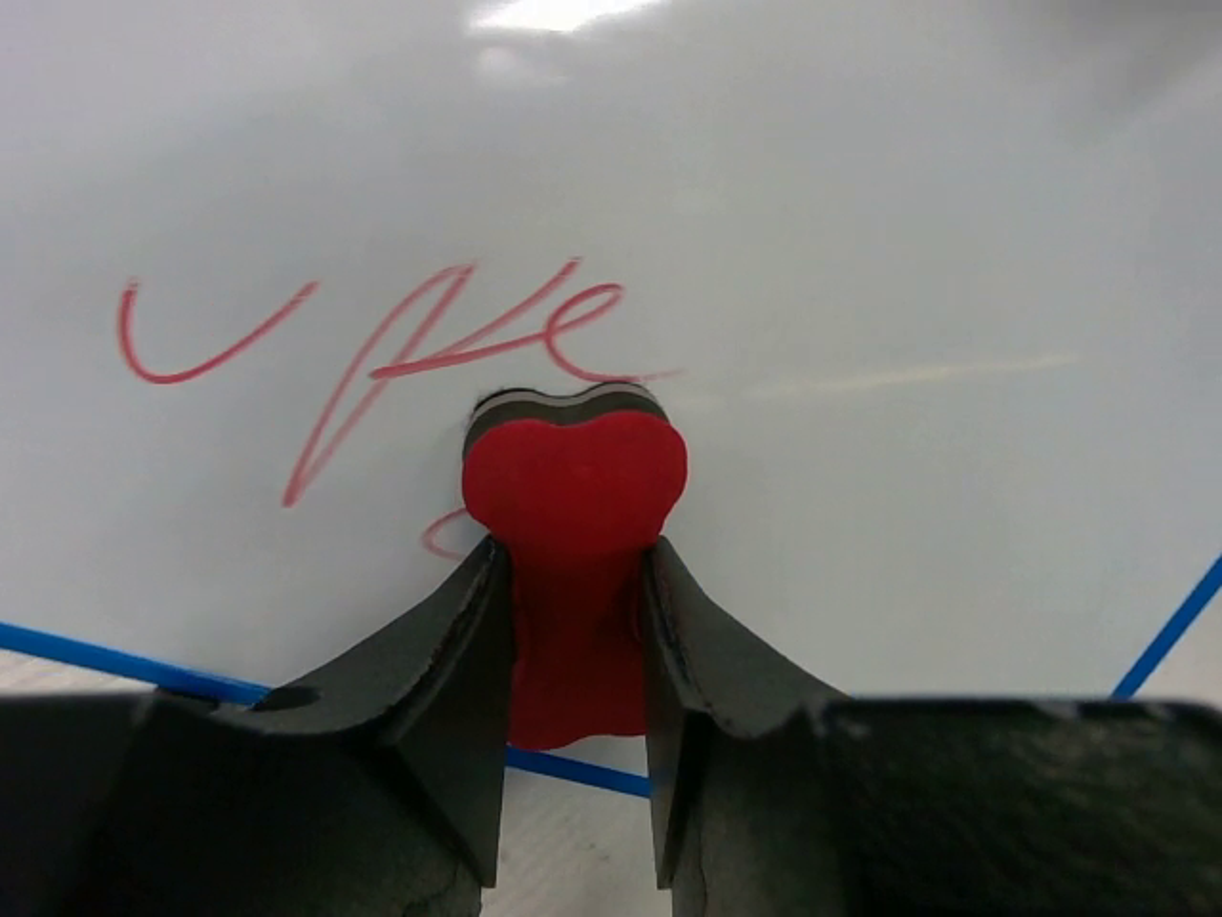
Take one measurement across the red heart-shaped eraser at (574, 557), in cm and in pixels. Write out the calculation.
True span ≈ 7.0 cm
Opposite edges: (574, 396), (574, 742)
Span in pixels = 742 - 396 = 346 px
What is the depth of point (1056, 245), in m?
0.14
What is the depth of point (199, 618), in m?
0.15
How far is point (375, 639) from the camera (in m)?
0.10
